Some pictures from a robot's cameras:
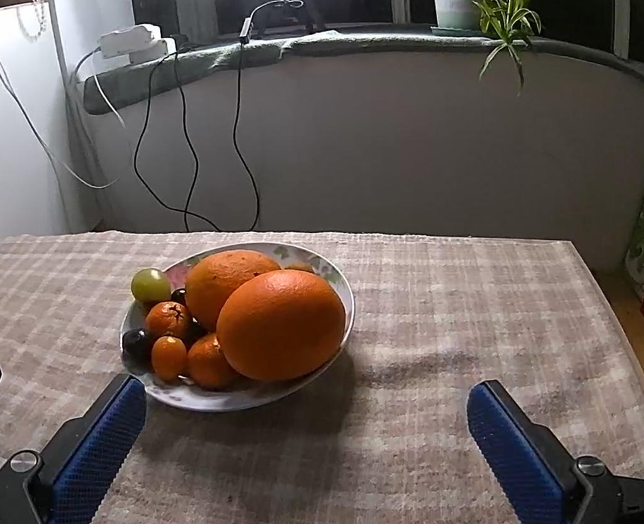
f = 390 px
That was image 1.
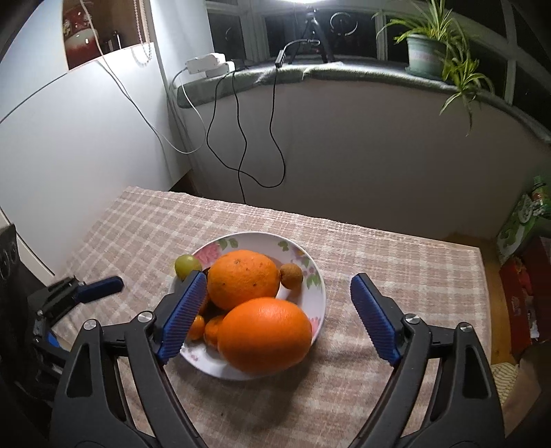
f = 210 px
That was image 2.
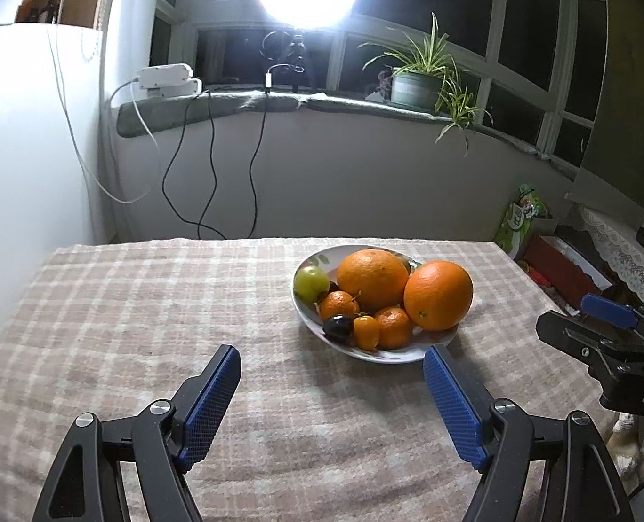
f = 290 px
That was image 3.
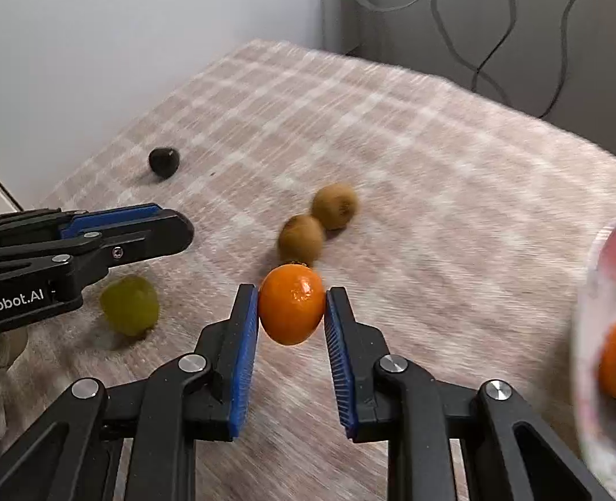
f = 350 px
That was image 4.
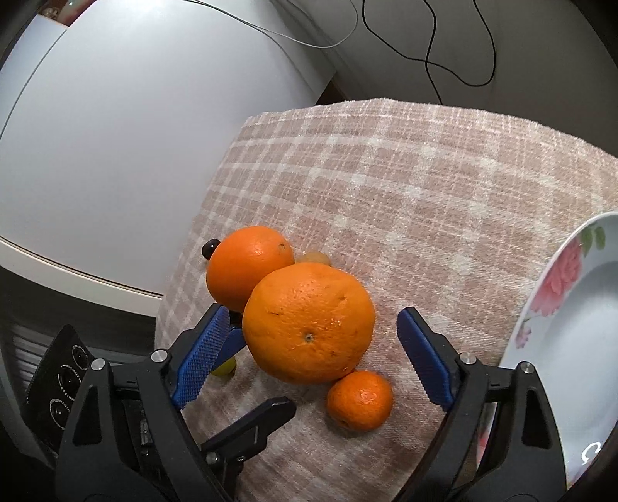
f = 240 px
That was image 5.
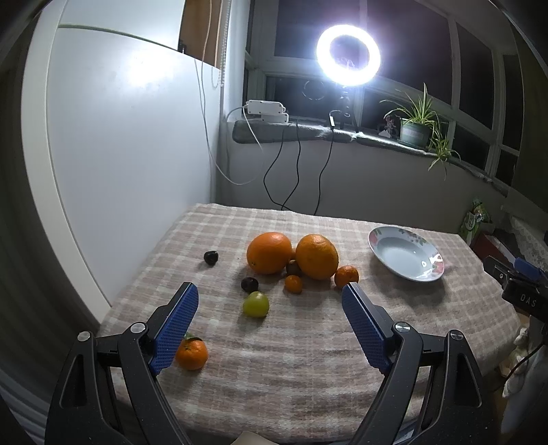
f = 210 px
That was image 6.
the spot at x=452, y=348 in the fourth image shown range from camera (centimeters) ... 15.5
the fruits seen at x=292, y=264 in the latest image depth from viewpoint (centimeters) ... 33.2
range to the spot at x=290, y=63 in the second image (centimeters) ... 45.9
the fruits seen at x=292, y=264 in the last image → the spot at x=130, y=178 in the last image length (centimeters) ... 30.7
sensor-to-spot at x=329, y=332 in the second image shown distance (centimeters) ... 19.9
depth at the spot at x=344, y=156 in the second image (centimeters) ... 52.5
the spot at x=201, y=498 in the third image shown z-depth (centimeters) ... 13.3
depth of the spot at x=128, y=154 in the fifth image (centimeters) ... 25.3
